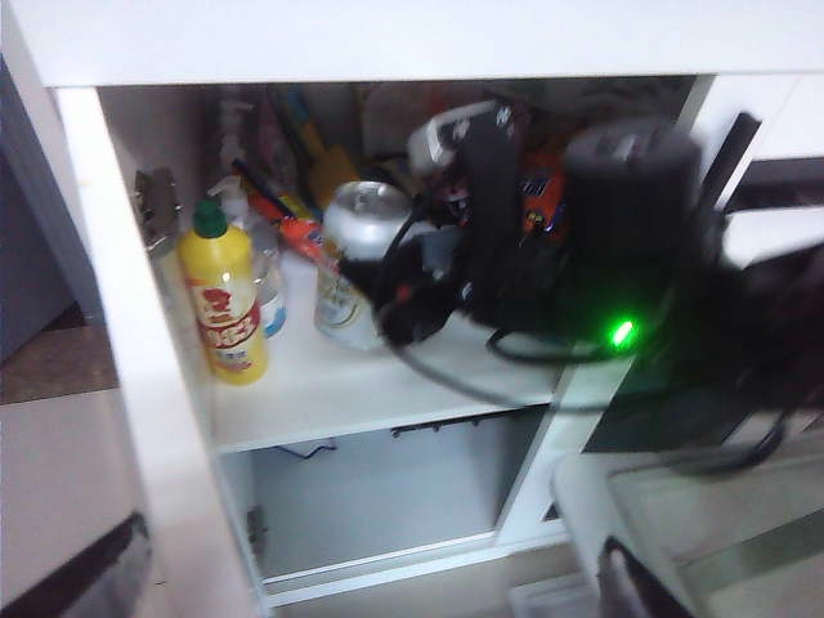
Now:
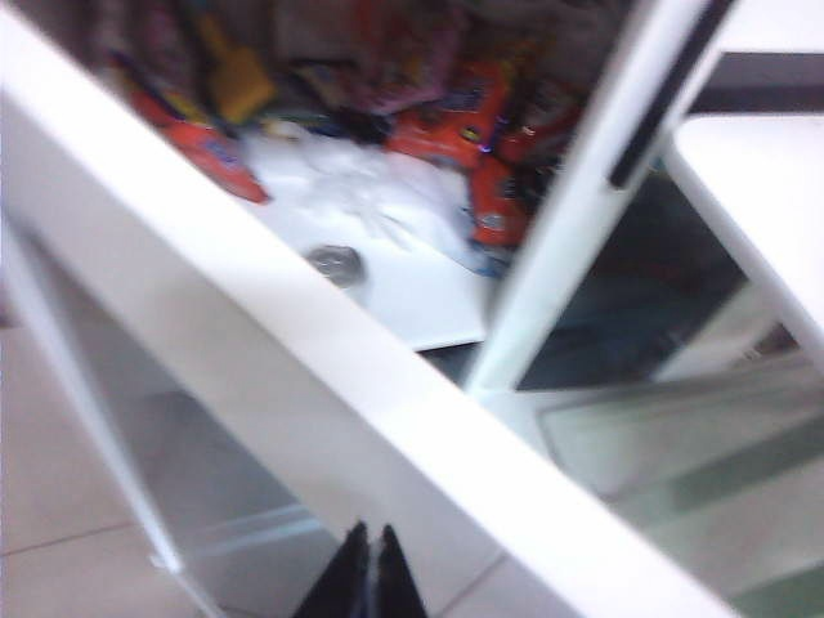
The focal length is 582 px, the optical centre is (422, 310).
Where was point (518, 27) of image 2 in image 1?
[577, 117]
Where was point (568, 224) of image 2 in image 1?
hidden
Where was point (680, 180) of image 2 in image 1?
hidden
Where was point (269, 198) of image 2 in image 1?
hidden
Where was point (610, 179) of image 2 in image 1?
hidden
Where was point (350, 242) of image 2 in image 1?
hidden
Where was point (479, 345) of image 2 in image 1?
[548, 407]
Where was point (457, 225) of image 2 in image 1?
hidden
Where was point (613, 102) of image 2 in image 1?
hidden
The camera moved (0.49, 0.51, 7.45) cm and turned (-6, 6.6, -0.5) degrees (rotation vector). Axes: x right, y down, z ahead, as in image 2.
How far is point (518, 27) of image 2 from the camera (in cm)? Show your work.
Match in image 1: (577, 117)
Lens distortion: small
Corrected for the turn = (577, 117) rotated by (6, -6.6, 0.5) degrees = (514, 53)
Shift in y = 53 - 27 = 26 px
Pixels from centre = 53 - 310 = -257 px
Depth = (focal length * move down - pixels from centre * move ahead) / shift = (582 * 0.51 - (-257) * 7.45) / 26 = (296.82 - (-1914.65)) / 26 = 2211.47 / 26 = 85.1 cm
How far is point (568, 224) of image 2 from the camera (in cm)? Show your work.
Match in image 1: hidden, so can't triangulate
Estimated depth ~ 51.1 cm
